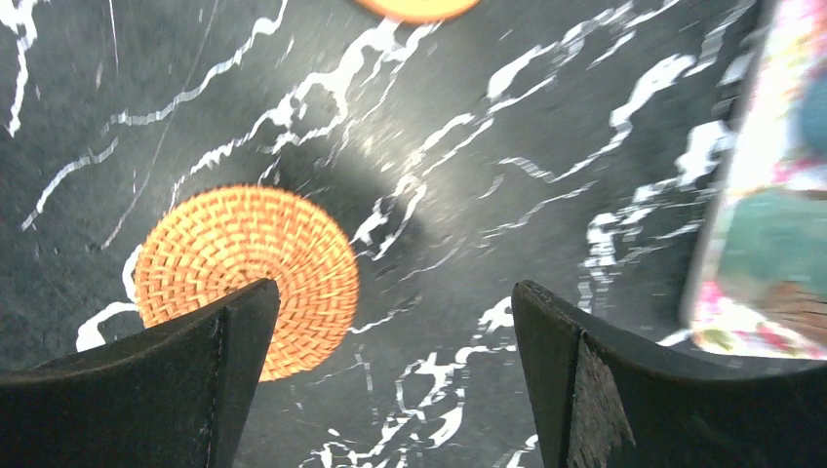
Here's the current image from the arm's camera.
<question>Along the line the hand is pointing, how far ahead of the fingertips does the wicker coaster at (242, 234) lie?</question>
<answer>Estimated 1.7 inches.</answer>
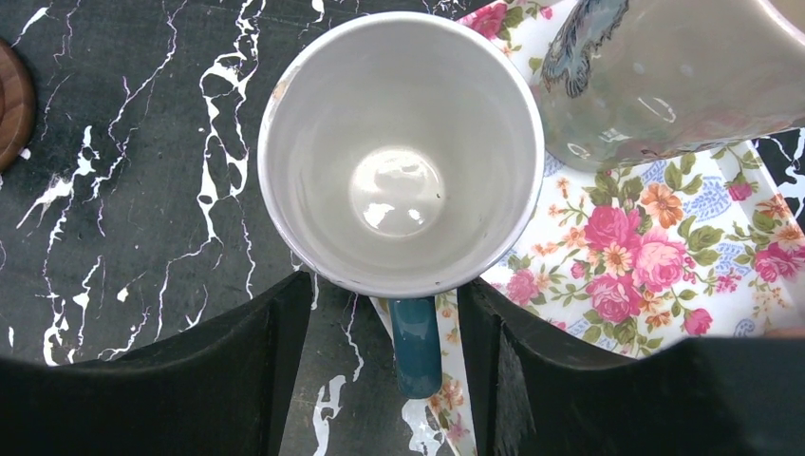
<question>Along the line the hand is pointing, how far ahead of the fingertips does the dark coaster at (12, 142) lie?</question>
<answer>Estimated 3.5 inches.</answer>
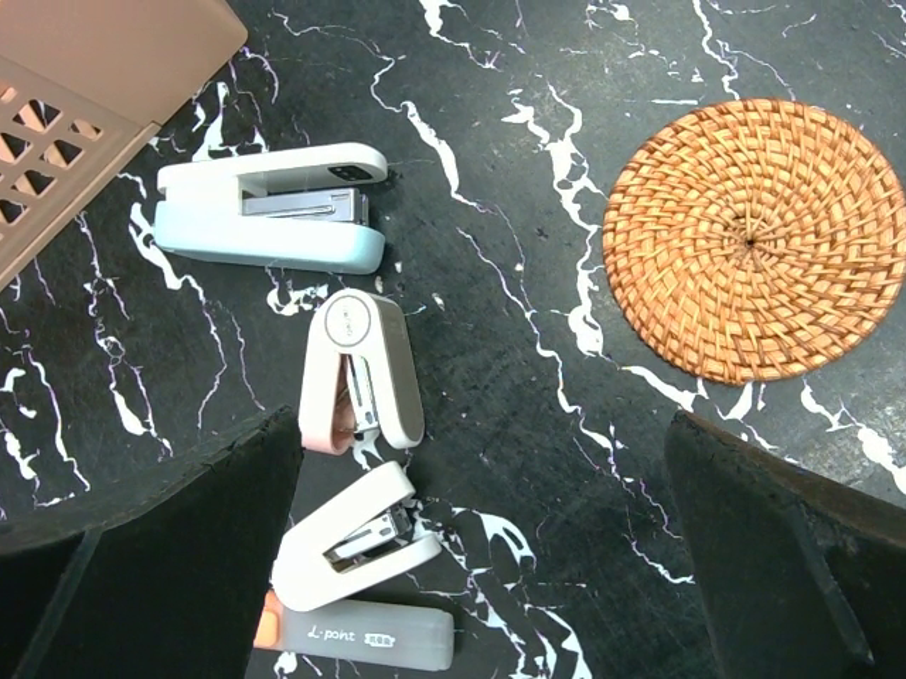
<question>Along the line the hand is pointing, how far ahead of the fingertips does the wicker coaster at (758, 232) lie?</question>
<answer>Estimated 3.7 inches.</answer>
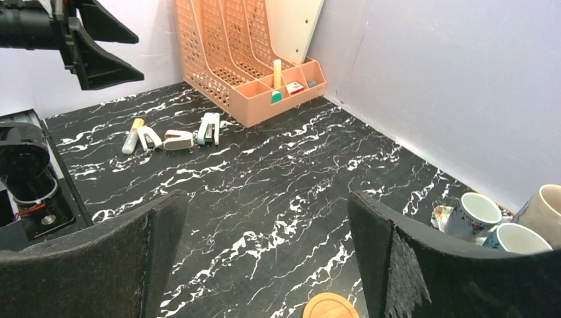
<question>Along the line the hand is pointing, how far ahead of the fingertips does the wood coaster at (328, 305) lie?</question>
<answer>Estimated 1.2 inches.</answer>
